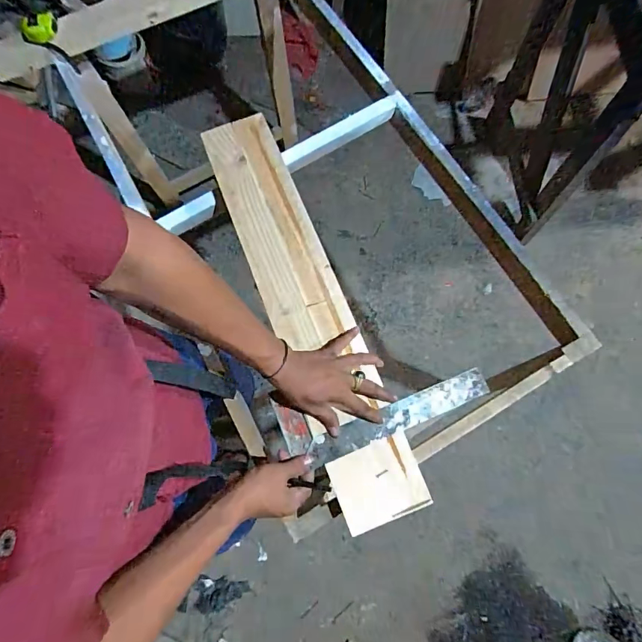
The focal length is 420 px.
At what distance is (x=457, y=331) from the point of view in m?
1.468

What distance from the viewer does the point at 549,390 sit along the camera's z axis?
1.416 metres

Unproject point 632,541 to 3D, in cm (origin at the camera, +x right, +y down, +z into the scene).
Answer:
(96.5, 68.2, 128.7)

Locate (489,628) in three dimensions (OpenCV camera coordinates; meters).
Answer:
(0.487, 0.887, 1.200)

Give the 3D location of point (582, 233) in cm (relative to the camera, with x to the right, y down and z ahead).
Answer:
(97.3, -32.4, 154.7)

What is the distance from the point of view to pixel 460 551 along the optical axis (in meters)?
1.258

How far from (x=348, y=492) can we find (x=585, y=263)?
1.412 meters

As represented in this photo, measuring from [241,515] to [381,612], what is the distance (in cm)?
102.7

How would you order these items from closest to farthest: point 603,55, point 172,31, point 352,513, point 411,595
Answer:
point 352,513 < point 411,595 < point 603,55 < point 172,31

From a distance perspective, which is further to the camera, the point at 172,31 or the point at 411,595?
the point at 172,31

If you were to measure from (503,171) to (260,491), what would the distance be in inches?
61.22

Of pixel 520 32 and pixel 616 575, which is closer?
pixel 616 575

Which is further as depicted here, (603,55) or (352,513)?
(603,55)

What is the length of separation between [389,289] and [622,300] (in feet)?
2.719

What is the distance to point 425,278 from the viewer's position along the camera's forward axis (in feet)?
4.987

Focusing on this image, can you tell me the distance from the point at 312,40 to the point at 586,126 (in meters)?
1.197

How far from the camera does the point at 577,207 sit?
1556 millimetres

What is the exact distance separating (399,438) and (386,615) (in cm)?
94.6

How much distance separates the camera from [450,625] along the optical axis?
1204 millimetres

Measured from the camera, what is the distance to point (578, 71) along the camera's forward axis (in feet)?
4.943

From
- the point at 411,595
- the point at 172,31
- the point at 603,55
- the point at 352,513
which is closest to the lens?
the point at 352,513

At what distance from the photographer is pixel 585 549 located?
128.8 cm

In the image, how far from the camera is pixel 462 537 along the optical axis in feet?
4.180
